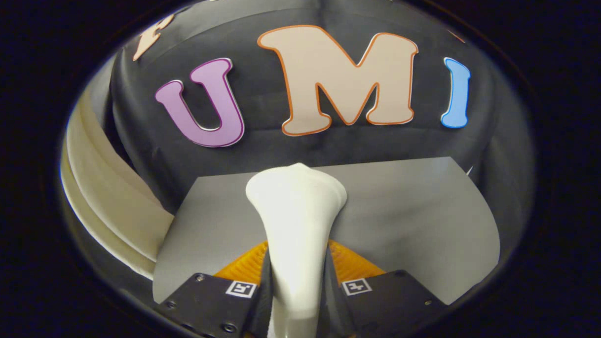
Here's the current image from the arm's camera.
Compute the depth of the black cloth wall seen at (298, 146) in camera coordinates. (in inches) Looks like 17.3 inches.
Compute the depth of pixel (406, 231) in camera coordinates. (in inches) Looks like 7.5 inches.
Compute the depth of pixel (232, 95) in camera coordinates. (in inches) Looks like 12.9 inches.
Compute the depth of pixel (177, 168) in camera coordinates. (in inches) Looks like 19.3 inches.
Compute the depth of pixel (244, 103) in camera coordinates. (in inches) Looks like 13.7 inches.
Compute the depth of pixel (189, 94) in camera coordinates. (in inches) Looks like 12.0 inches.
